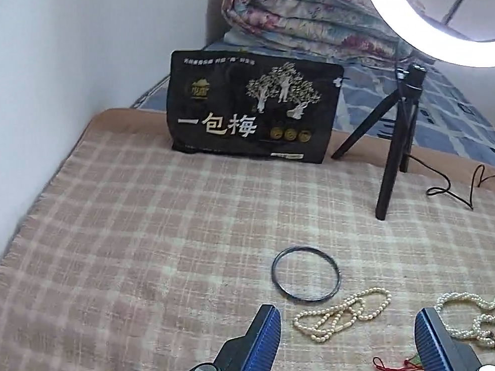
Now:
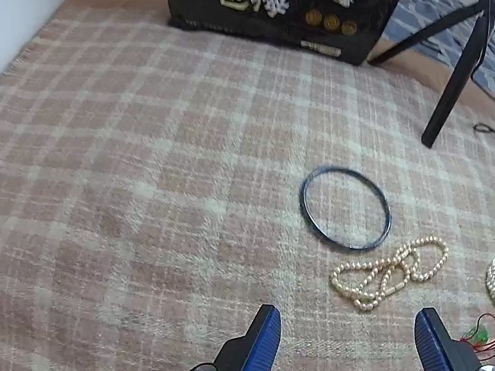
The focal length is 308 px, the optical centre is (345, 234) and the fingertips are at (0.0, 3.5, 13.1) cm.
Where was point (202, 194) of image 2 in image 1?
[206, 272]
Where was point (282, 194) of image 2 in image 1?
[259, 270]
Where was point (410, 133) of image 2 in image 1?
[363, 211]
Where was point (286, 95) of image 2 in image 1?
[262, 198]
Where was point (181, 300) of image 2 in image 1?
[194, 337]
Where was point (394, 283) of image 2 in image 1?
[343, 322]
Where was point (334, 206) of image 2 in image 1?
[296, 274]
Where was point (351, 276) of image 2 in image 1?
[309, 320]
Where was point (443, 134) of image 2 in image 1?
[394, 205]
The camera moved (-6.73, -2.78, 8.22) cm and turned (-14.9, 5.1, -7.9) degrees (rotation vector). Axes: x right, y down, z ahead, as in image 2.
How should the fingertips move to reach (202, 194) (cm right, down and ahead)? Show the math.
Same point in image 1: (206, 272)
Lens distortion: too large to triangulate
Depth: about 17.5 cm
Right of the camera: about -8.9 cm
Down from the camera: about -2.5 cm
Offset = (right, down, depth) - fingertips = (-8.9, -2.5, 17.5) - (0.0, 3.5, 13.1) = (-8.9, -6.0, 4.4) cm
Would closing now pinch that exact spot? no
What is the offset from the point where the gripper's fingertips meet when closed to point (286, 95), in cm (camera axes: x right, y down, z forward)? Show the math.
Same point in image 1: (262, 198)
Lens distortion: large, but it has little effect on this depth
Without the rotation = (262, 198) rotated by (14.9, -5.1, 7.9) degrees = (237, 95)
Disparity in x = 237 - 286 = -49 px
Pixels from centre = 237 - 345 = -108 px
Depth = (focal length * move right - pixels from centre * move ahead) / disparity = (308 * (-6.73) - (-108) * 8.22) / (-49) = (-2072.84 - (-887.76)) / (-49) = -1185.08 / (-49) = 24.2 cm
Right of the camera: about -5.0 cm
Down from the camera: about -11.9 cm
Offset = (right, down, depth) - fingertips = (-5.0, -11.9, 24.2) - (0.0, 3.5, 13.1) = (-5.0, -15.4, 11.1) cm
Would closing now pinch that exact spot? no
